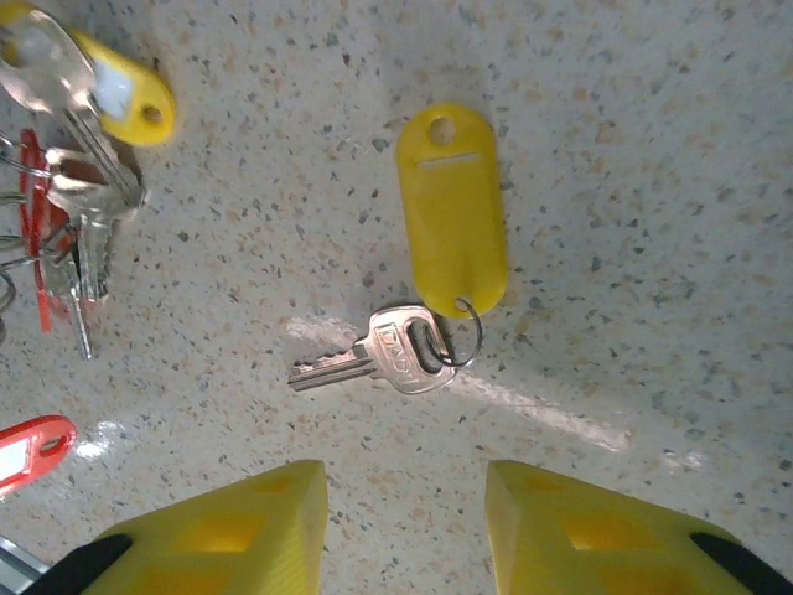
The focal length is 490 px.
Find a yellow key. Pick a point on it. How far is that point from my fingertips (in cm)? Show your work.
Where the fingertips would meet: pixel (405, 482), depth ≈ 9.3 cm
Yellow key: pixel (447, 161), depth ≈ 10.7 cm
Ahead = object depth - fingertip depth = 10.7 - 9.3 = 1.4 cm
Right of the fingertips ≈ 1.0 cm
Down from the fingertips ≈ -6.6 cm
Distance = sqrt(ahead^2 + right^2 + down^2) = sqrt(1.4^2 + 1.0^2 + (-6.6)^2) = 6.8 cm
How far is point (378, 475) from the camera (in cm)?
14.4
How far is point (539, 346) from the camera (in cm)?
11.5
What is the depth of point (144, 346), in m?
0.167
